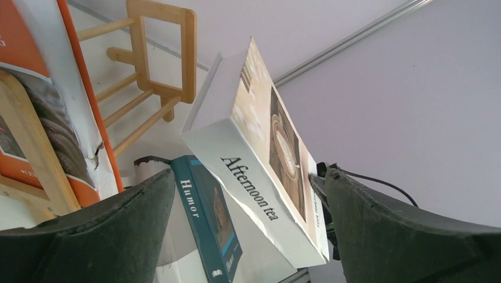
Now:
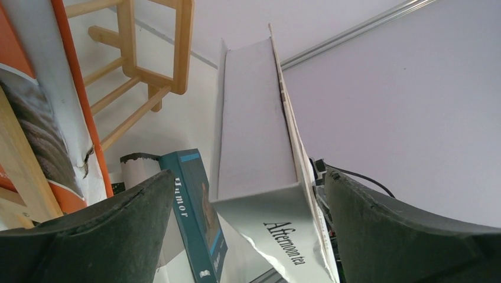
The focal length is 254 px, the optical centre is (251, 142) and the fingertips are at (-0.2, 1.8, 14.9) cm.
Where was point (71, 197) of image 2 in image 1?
[86, 189]
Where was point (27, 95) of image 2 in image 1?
[45, 94]
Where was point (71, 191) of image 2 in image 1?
[85, 184]
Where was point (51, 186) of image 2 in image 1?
[69, 180]
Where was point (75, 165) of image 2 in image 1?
[87, 157]
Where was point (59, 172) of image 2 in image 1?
[75, 165]
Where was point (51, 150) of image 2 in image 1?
[66, 144]
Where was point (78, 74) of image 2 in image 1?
[86, 75]
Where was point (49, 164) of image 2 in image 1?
[66, 158]
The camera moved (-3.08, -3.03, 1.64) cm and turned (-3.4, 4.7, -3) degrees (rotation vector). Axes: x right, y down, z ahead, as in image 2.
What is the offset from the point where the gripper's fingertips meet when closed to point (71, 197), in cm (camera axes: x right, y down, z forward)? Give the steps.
In image 1: (86, 189)
Lens distortion: small
Corrected for the turn = (86, 189) rotated by (3.4, -4.7, 3) degrees = (54, 166)
Disparity in y = 166 - 197 = -31 px
Pixels from centre = 166 - 142 = 24 px
Depth = (focal length × move down - pixels from centre × move ahead) / disparity = (254 × (-3.03) - 24 × 1.64) / (-31) = (-769.62 - 39.36) / (-31) = -808.98 / (-31) = 26.1 cm
Right of the camera ≈ -18.7 cm
Down from the camera ≈ 5.7 cm
Offset = (right, down, depth) - fingertips = (-18.7, 5.7, 26.1) - (-0.2, 1.8, 14.9) = (-18.5, 3.9, 11.2) cm
Is that point where the fingertips would close? no
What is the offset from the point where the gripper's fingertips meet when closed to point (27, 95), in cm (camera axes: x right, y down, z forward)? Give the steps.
In image 1: (45, 94)
Lens distortion: small
Corrected for the turn = (45, 94) rotated by (3.4, -4.7, 3) degrees = (8, 62)
Disparity in y = 62 - 95 = -33 px
Pixels from centre = 62 - 142 = -80 px
Depth = (focal length × move down - pixels from centre × move ahead) / disparity = (254 × (-3.03) - (-80) × 1.64) / (-33) = (-769.62 - (-131.2)) / (-33) = -638.42 / (-33) = 19.3 cm
Right of the camera ≈ -17.2 cm
Down from the camera ≈ -3.7 cm
Offset = (right, down, depth) - fingertips = (-17.2, -3.7, 19.3) - (-0.2, 1.8, 14.9) = (-17.0, -5.5, 4.4) cm
Is that point where the fingertips would close? no
